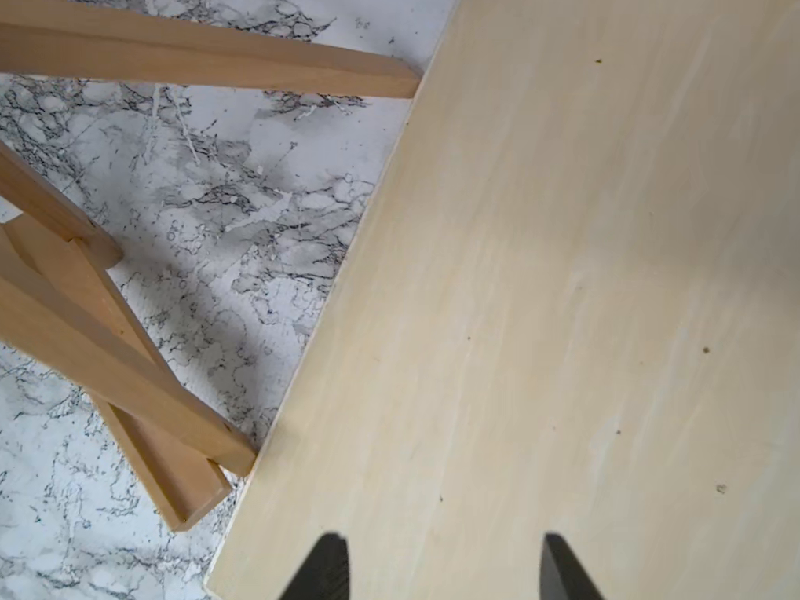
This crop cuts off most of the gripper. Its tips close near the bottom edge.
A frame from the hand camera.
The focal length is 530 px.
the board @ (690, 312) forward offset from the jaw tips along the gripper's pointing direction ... 15.9 centimeters
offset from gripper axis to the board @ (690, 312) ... right: 11.8 centimeters; down: 4.3 centimeters
